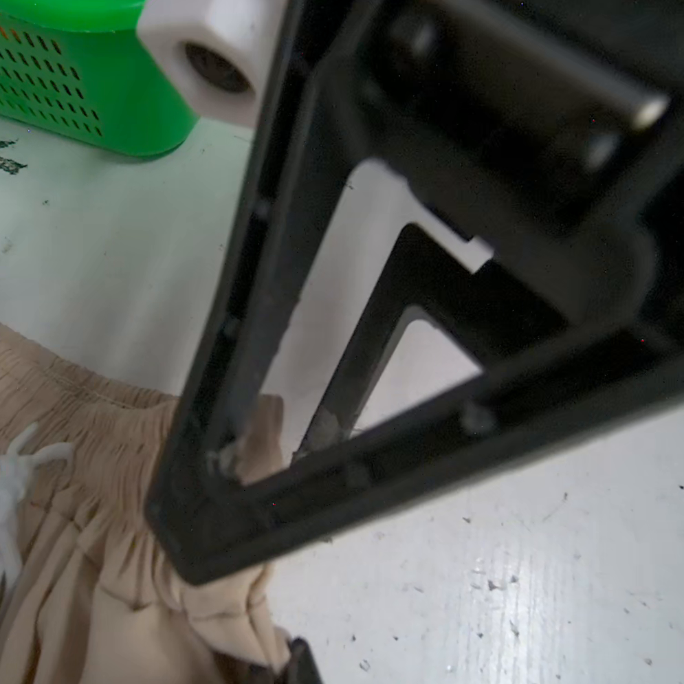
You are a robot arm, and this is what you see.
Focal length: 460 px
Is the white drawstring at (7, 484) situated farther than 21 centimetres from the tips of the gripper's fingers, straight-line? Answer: no
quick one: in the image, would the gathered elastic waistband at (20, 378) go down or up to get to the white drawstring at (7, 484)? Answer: down
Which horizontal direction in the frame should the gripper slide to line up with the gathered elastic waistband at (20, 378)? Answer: left
